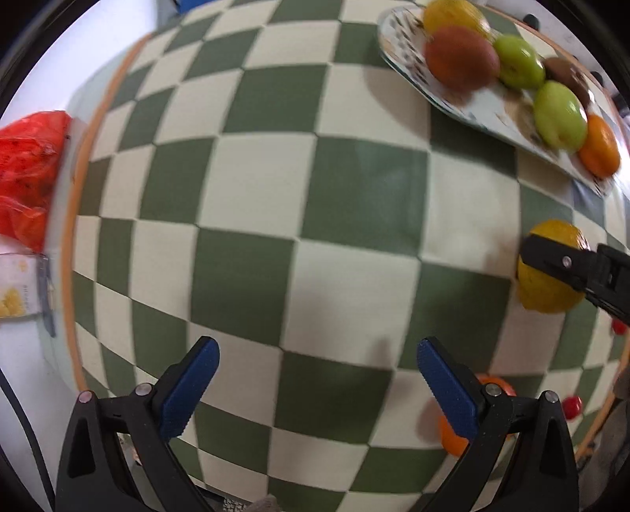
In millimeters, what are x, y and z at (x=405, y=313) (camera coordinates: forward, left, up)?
(148, -57, -30)

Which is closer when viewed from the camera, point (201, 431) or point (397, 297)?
point (397, 297)

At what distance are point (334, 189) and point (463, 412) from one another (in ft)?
0.463

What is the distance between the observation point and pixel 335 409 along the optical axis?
15.6 centimetres

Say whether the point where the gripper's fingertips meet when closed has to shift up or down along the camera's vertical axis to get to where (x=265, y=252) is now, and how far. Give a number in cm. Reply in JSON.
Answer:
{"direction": "up", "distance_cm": 4.5}

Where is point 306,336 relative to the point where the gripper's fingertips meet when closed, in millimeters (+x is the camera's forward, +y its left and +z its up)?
(27, 7, -11)

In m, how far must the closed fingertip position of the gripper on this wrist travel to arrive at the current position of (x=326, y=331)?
0.027

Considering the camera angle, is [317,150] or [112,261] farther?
[112,261]

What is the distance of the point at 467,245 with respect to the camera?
0.460 feet

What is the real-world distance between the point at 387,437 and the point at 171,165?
0.952ft

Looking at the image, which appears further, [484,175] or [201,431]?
[201,431]

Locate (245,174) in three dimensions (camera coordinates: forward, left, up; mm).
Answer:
(160, 52, 67)

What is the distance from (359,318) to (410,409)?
0.085 metres

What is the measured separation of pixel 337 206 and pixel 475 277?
107 millimetres

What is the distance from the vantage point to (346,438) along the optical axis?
0.511 feet

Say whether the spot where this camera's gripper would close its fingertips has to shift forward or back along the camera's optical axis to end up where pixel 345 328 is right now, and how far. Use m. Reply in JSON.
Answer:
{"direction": "forward", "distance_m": 0.023}

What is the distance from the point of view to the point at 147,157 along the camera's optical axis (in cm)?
17.5

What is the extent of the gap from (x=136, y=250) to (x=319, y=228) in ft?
0.559

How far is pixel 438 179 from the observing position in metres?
0.142

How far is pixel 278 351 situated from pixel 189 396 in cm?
9.2

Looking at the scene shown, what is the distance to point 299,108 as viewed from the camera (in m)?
0.154

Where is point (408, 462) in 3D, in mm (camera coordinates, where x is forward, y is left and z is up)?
(149, -80, -171)

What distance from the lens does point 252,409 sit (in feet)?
0.544

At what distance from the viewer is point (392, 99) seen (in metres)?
0.143

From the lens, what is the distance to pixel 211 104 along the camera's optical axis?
0.164 metres
